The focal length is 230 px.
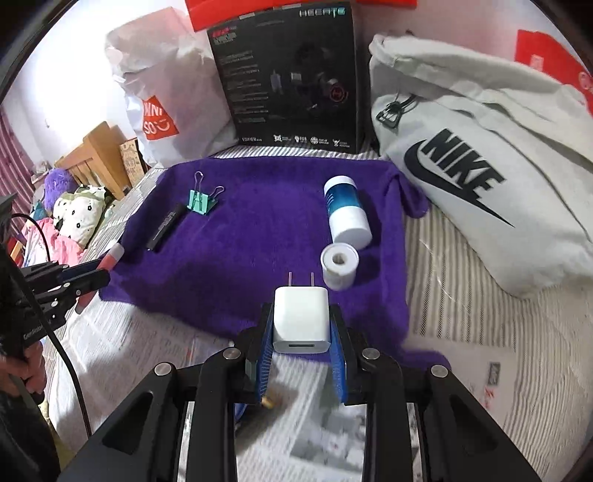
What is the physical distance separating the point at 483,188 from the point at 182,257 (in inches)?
12.52

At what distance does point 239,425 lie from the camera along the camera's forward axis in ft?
0.45

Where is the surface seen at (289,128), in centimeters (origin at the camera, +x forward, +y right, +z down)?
(31.6, -1.9, -19.2)

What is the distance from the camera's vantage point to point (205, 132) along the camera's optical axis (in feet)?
1.07

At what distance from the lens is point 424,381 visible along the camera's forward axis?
0.06m

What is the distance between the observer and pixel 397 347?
127 millimetres

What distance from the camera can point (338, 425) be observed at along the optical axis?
5.21 inches

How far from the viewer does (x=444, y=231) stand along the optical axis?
21.9cm

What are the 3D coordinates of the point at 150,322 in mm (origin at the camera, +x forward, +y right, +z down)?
(200, -164, 75)

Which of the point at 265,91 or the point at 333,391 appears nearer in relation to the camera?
the point at 333,391

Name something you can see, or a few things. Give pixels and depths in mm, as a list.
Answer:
- white plug charger (301, 321): 102 mm

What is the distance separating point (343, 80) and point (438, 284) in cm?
26.3

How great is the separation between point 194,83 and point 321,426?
441 millimetres

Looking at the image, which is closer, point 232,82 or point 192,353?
point 192,353

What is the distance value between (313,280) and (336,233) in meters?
0.04

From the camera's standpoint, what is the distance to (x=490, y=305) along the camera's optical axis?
162mm

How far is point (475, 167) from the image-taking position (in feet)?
0.49

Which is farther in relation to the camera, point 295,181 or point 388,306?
point 295,181
